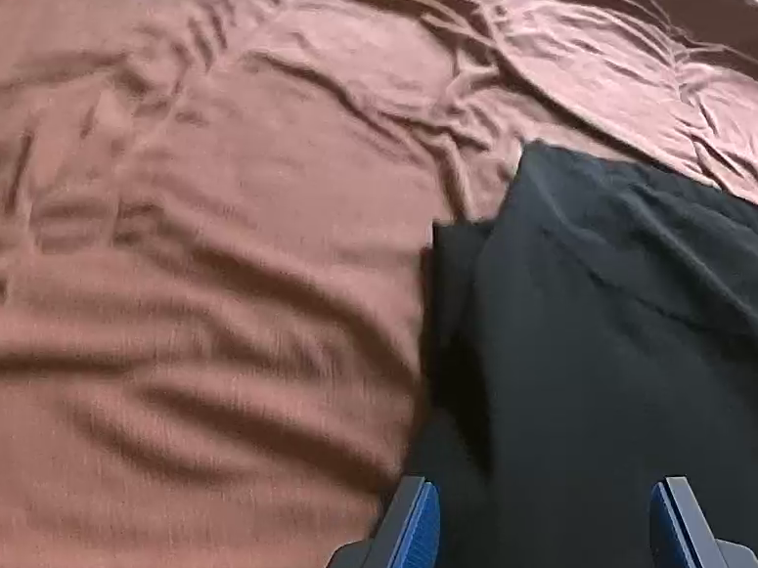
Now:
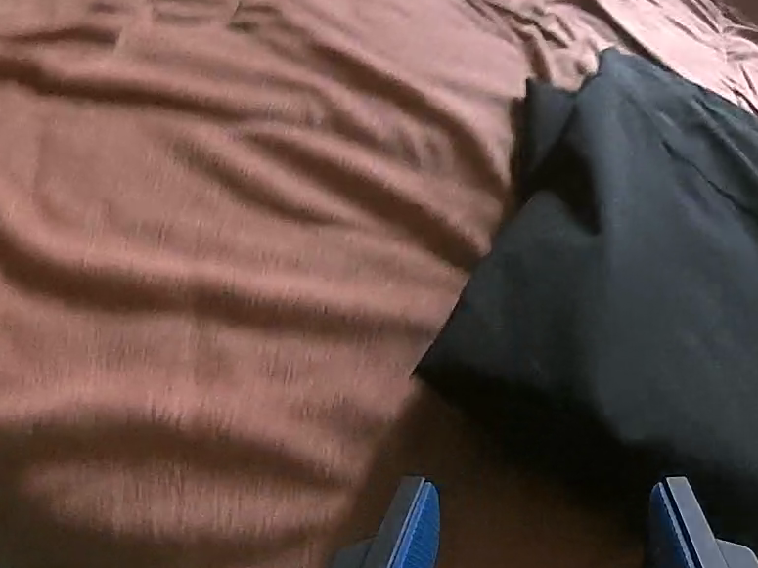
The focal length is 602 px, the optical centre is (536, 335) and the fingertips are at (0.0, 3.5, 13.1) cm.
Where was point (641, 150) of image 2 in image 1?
[559, 299]
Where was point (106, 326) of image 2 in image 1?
out of view
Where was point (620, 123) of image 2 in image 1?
[531, 274]
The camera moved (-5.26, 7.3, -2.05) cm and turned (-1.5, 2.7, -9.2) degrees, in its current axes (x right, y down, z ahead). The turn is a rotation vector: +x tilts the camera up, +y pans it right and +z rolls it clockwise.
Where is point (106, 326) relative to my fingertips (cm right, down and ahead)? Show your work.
In image 1: out of view, so can't triangulate
Estimated depth ≈ 15.1 cm
Right of the camera ≈ -13.3 cm
Down from the camera ≈ -0.3 cm
From the fingertips = (right, down, depth) - fingertips = (-13.3, -0.3, 15.1) - (0.0, 3.5, 13.1) = (-13.3, -3.8, 2.0) cm
Is that point where the fingertips would close? no
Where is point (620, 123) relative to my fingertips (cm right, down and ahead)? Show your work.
In image 1: (531, 274)
Lens distortion: too large to triangulate
Estimated depth ≈ 29.2 cm
Right of the camera ≈ 4.3 cm
Down from the camera ≈ -10.8 cm
From the fingertips = (right, down, depth) - fingertips = (4.3, -10.8, 29.2) - (0.0, 3.5, 13.1) = (4.3, -14.3, 16.1) cm
Is that point where the fingertips would close? no
